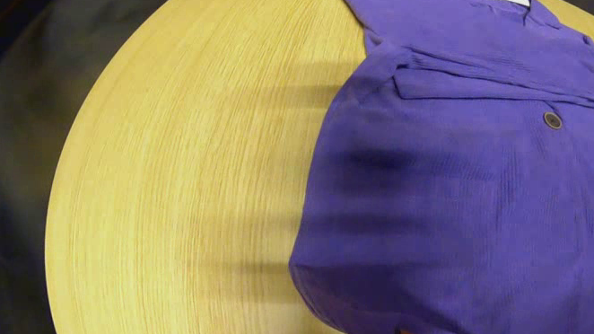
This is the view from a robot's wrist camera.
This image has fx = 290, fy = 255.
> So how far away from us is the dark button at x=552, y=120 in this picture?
Around 207 mm
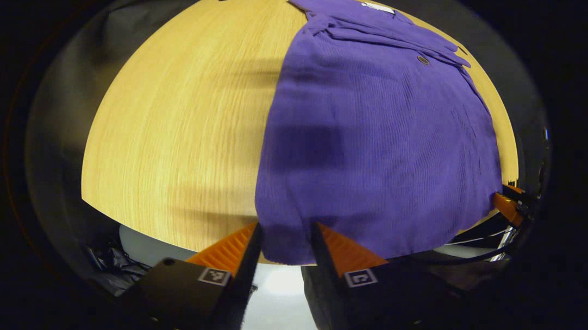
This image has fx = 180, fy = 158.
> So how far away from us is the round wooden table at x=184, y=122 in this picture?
Around 164 mm
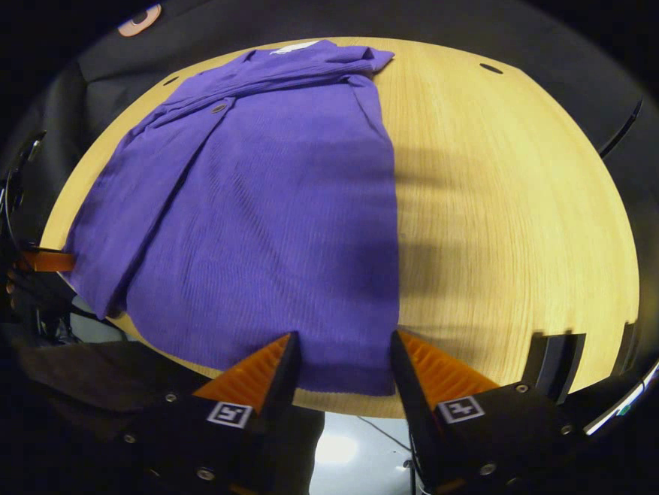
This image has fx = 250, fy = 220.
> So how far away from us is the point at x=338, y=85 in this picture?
Around 227 mm
